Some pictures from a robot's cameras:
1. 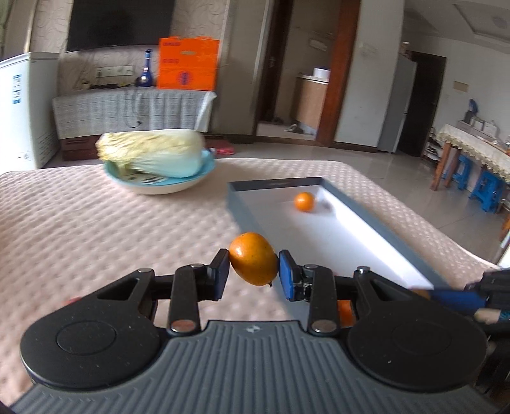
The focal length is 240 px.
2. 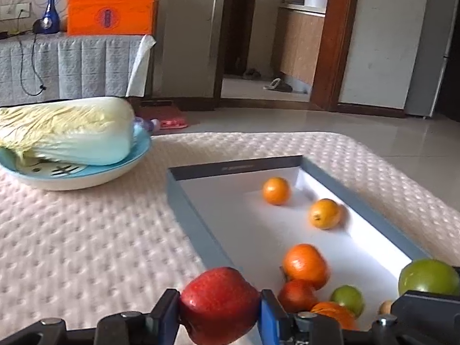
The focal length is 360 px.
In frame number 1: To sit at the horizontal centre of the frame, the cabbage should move right.
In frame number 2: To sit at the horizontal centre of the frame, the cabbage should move right.
